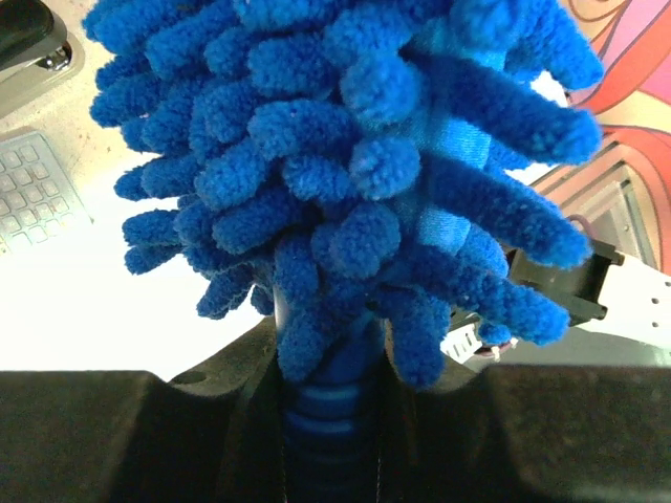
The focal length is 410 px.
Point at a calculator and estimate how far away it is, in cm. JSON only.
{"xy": [40, 203], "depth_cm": 28.7}
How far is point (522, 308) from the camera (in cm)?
6.2
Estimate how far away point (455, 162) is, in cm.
6.3
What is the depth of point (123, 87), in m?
0.076
